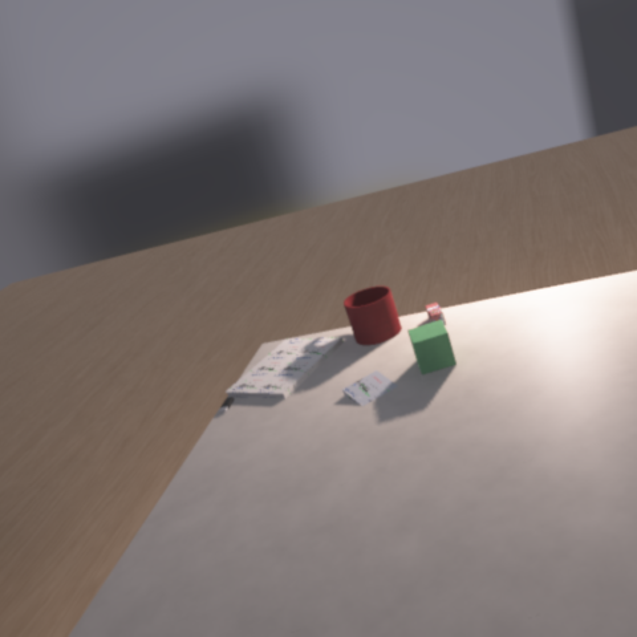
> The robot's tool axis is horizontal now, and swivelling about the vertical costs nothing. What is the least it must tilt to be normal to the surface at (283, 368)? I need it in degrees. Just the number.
90
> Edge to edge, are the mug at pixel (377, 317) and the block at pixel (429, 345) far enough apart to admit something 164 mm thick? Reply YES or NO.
NO.
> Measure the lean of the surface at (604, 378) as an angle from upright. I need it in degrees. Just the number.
90
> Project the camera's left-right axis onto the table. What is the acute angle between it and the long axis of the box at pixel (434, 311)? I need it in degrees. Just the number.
86
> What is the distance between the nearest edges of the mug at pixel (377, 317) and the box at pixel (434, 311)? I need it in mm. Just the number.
51
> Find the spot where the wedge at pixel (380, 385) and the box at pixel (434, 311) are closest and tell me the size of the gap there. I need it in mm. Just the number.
164
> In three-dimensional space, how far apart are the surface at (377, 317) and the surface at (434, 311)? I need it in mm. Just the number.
102
